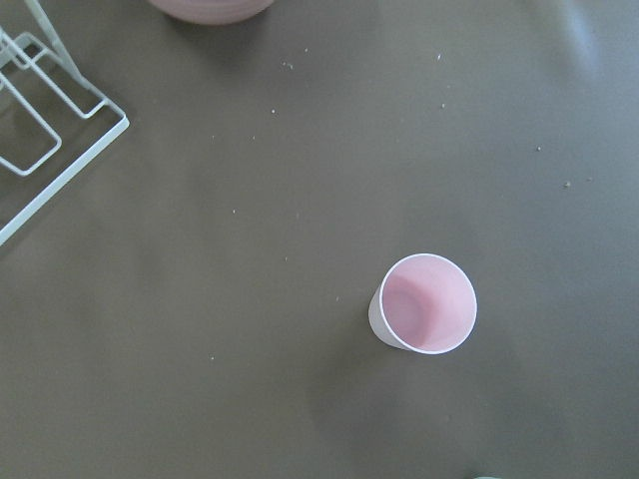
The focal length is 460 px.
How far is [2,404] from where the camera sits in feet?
1.215

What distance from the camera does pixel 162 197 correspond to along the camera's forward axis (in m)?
0.430

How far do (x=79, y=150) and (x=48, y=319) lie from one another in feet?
0.511

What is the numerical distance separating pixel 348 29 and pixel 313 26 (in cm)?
3.9

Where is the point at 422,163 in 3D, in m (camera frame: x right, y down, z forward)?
(0.105, -0.081, 0.476)

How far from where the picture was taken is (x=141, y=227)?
42.1 cm

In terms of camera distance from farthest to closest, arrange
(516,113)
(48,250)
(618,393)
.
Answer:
(516,113), (618,393), (48,250)

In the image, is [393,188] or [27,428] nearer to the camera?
[27,428]

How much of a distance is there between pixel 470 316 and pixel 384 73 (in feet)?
0.916

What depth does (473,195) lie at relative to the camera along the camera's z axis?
1.559ft

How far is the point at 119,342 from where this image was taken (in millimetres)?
394

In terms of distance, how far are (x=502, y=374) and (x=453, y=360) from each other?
49 millimetres

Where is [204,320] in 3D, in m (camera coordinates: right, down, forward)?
(-0.102, 0.069, 0.408)

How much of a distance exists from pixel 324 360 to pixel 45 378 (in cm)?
23.2

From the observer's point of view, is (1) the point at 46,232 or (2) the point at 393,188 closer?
(1) the point at 46,232

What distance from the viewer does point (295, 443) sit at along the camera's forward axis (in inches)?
15.46

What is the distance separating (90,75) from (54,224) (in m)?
0.152

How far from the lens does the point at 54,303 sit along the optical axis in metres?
0.394

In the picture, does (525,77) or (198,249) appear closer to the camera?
(198,249)

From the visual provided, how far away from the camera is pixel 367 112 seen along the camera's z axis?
1.582 feet

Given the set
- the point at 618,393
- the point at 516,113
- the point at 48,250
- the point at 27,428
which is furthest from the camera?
the point at 516,113

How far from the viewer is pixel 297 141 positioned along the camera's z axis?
0.463m

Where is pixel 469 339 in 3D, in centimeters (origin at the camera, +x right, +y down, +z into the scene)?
(14.1, 9.2, 43.6)
